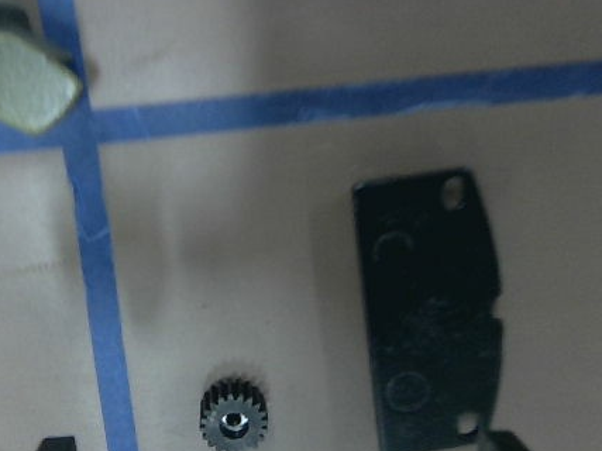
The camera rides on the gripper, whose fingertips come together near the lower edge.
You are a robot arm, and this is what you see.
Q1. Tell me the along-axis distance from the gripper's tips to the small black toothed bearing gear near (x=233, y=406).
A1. Roughly 4.2 centimetres ahead of the tips.

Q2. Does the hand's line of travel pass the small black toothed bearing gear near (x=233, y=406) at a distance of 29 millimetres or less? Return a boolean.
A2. true

